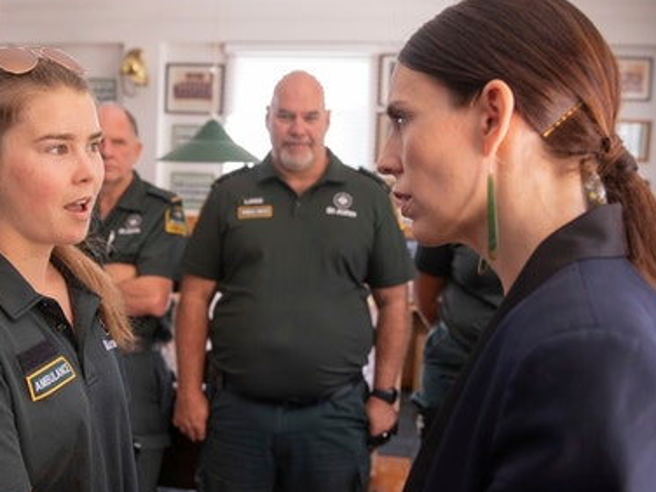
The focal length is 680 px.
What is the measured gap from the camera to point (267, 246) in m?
2.13

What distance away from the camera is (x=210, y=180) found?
7.02 m

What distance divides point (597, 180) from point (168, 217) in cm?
184

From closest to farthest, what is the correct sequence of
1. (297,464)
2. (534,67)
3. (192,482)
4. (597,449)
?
(597,449) → (534,67) → (297,464) → (192,482)

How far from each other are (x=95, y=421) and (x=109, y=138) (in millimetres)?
1462

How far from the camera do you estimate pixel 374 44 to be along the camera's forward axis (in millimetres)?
6616

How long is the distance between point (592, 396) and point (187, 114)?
6.79 meters

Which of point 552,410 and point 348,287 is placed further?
point 348,287

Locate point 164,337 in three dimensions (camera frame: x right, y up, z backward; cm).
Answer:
(-60, -34, -247)

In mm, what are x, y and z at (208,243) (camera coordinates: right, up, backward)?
(-395, 9, -2206)

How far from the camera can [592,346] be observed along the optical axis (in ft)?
2.00

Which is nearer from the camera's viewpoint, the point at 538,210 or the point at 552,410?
the point at 552,410

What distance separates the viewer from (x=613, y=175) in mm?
804

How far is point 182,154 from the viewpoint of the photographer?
365 cm

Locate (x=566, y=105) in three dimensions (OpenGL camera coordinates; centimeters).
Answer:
(25, 15, -75)

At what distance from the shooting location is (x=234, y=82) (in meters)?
6.87

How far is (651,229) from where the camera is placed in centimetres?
77

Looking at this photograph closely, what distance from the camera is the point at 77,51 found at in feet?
23.4

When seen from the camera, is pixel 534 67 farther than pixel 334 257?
No

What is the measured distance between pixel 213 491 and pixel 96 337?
1.07m

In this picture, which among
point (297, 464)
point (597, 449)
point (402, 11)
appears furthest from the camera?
point (402, 11)

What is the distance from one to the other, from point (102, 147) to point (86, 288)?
1205 millimetres

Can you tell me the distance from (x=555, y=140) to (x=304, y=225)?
4.74 ft
